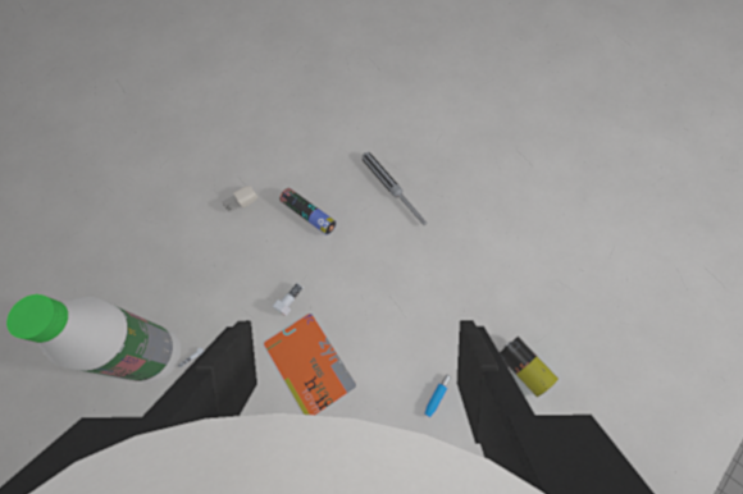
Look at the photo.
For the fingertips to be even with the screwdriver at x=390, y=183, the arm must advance 33.1 cm.
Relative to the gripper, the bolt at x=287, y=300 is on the left.
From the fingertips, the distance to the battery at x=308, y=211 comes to 31.7 cm.
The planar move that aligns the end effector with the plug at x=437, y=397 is 5.5 cm right and 14.3 cm down.
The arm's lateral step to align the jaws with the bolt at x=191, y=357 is 17.5 cm left.
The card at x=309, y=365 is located 27.1 cm from the end effector's fingertips.
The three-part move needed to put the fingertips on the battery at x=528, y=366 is 13.3 cm right, 11.3 cm down and 20.1 cm forward.
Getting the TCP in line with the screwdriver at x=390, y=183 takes 1.4 cm right and 3.5 cm up.
